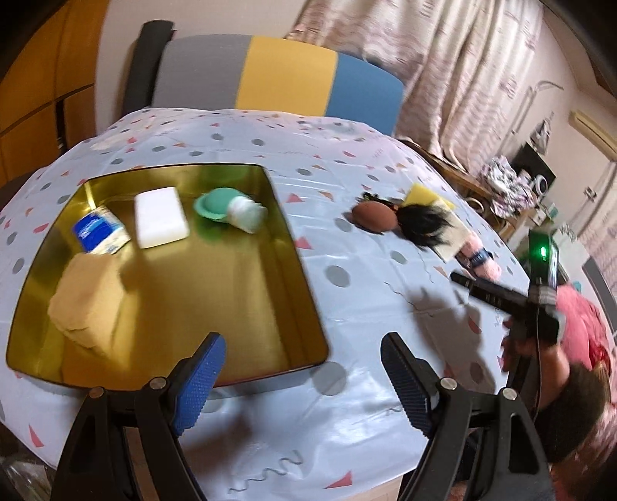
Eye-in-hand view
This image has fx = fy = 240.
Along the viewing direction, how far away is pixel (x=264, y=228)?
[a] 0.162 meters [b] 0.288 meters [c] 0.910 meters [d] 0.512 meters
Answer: b
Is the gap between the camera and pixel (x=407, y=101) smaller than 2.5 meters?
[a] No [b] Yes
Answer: b
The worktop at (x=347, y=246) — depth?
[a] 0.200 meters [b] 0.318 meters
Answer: b
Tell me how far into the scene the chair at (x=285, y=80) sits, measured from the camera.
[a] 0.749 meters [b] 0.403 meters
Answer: a
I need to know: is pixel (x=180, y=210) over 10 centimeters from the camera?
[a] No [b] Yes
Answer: b
